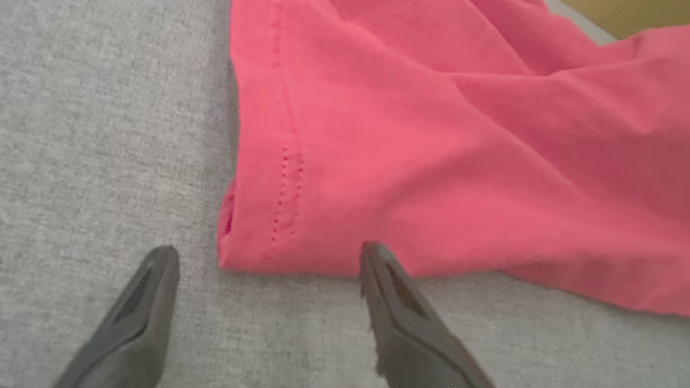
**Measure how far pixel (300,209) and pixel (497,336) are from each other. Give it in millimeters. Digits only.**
85

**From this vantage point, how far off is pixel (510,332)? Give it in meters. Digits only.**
0.162

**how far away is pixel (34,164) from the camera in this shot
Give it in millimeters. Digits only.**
98

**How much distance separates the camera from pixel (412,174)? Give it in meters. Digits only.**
0.142

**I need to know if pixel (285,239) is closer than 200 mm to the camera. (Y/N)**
Y

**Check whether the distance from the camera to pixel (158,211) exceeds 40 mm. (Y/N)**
Y

